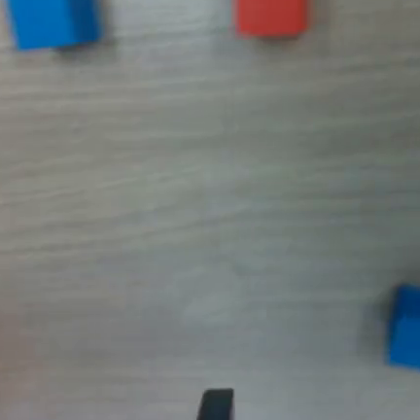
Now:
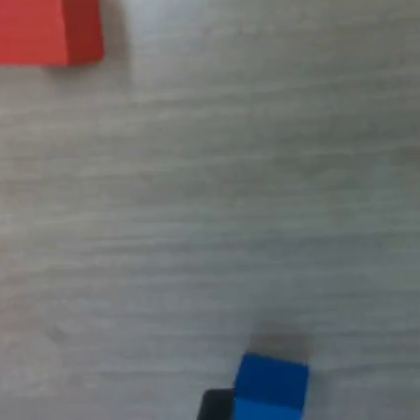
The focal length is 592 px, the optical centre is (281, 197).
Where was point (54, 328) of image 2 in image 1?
[237, 260]
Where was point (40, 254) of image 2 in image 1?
[231, 198]
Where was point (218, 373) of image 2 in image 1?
[374, 299]
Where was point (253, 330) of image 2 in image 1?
[407, 262]
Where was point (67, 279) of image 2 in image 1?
[252, 219]
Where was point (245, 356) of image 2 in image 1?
[399, 286]
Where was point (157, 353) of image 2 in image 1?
[323, 282]
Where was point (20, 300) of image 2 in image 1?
[210, 238]
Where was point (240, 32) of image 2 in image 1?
[419, 10]
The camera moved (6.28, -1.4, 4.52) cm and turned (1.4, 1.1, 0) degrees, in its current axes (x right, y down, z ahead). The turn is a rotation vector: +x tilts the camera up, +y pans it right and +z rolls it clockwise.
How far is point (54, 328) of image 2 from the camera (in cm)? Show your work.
Same point in image 1: (237, 260)
Lens distortion: small
With the camera's turn undone = (237, 260) rotated by (-1.4, -1.1, 0) degrees = (225, 275)
Disparity in x = 225 - 54 = 171 px
Pixels from centre = 225 - 281 = -56 px
Depth = (focal length × move right - pixels from centre × move ahead) / disparity = (592 × 6.28 - (-56) × 4.52) / 171 = (3717.76 - (-253.12)) / 171 = 3970.88 / 171 = 23.2 cm
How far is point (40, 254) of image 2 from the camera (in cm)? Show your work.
Same point in image 1: (231, 198)
Lens distortion: small
With the camera's turn undone = (231, 198) rotated by (-1.4, -1.1, 0) degrees = (220, 212)
Disparity in x = 220 - 40 = 180 px
Pixels from centre = 220 - 281 = -61 px
Depth = (focal length × move right - pixels from centre × move ahead) / disparity = (592 × 6.28 - (-61) × 4.52) / 180 = (3717.76 - (-275.72)) / 180 = 3993.48 / 180 = 22.2 cm
